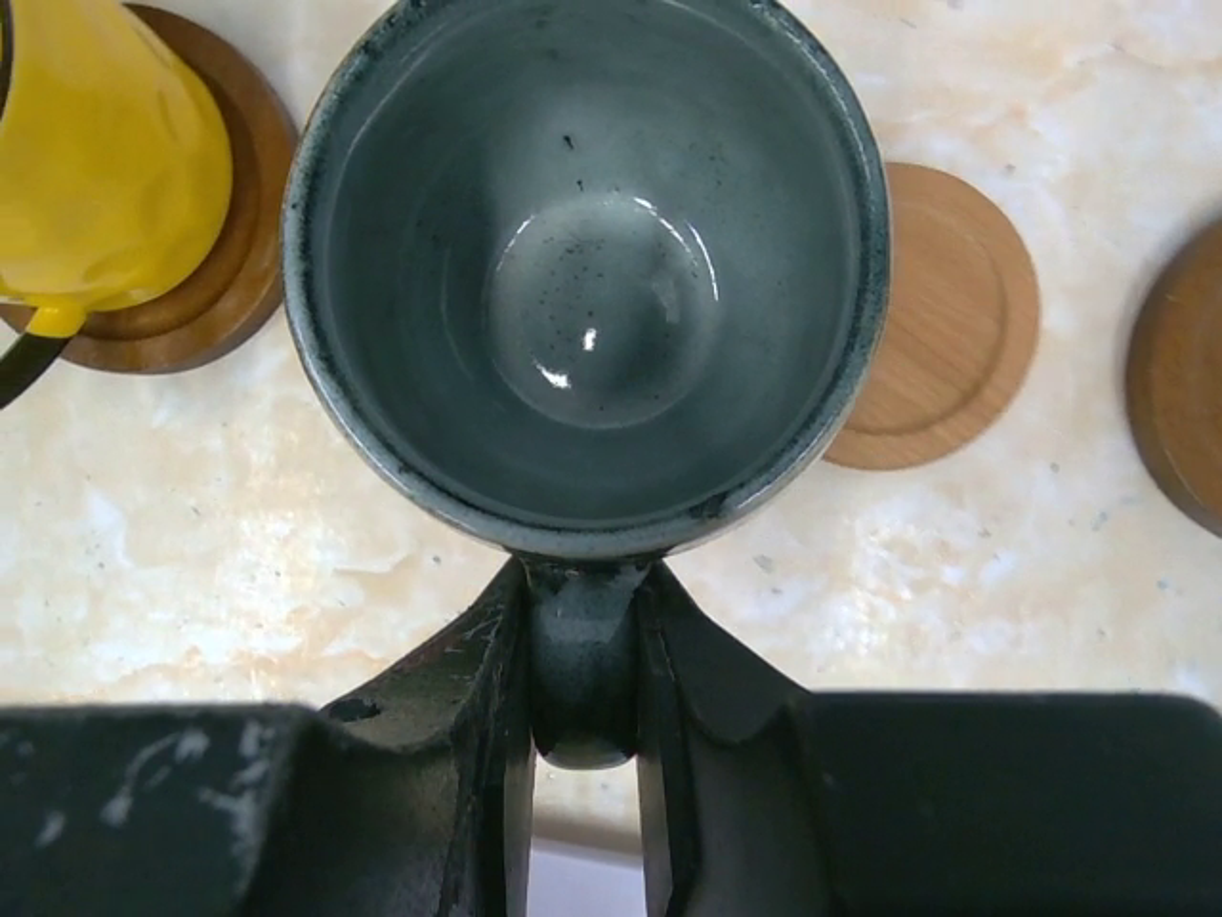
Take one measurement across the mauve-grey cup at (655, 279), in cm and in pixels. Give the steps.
Real size ~ 7.7 cm
Opposite edges: (287, 279), (886, 279)
Size in the image = 886 - 287 = 599 px
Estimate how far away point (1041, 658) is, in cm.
23.0
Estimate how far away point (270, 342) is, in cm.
23.5
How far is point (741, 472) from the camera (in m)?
0.098
